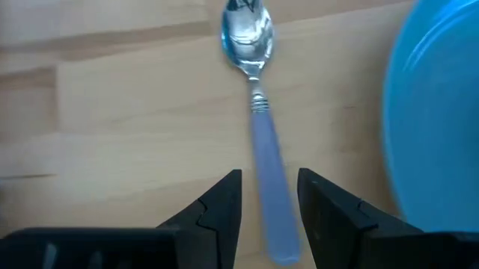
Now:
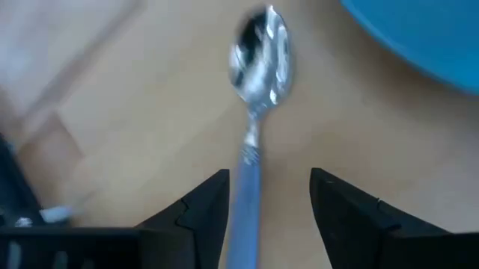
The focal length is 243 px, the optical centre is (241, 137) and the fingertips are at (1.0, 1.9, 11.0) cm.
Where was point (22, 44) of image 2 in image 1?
out of view
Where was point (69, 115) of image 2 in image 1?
[67, 79]
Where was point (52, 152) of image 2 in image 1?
[22, 104]
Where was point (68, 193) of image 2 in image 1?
[9, 157]
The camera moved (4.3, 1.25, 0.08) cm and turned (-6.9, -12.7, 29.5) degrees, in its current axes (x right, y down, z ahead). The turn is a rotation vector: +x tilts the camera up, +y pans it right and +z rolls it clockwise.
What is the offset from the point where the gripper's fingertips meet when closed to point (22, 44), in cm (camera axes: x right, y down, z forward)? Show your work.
Match in image 1: out of view, so can't triangulate
Estimated depth ≈ 20.5 cm
Right of the camera ≈ -18.7 cm
Down from the camera ≈ -7.9 cm
Offset = (right, down, depth) − fingertips = (-18.7, -7.9, 20.5) − (1.0, 1.9, 11.0) = (-19.7, -9.8, 9.5) cm
Is that point where the fingertips would close? no
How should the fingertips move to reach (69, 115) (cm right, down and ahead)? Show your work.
Match in image 1: (67, 79)
Lens distortion: small
With the camera's turn undone = (67, 79) rotated by (6.9, 12.7, -29.5) degrees = (123, 129)
Parallax in x = 123 − 69 = 54 px
Pixels from centre = 123 − 241 = -118 px
Depth = (focal length × move right − pixels from centre × move ahead) ÷ parallax = (243 × 4.3 − (-118) × 0.08) ÷ 54 = (1044.9 − (-9.44)) ÷ 54 = 1054.34 ÷ 54 = 19.5 cm
Right of the camera ≈ -14.0 cm
Down from the camera ≈ -1.7 cm
Offset = (right, down, depth) − fingertips = (-14.0, -1.7, 19.5) − (1.0, 1.9, 11.0) = (-15.0, -3.6, 8.5) cm
Is that point where the fingertips would close? no
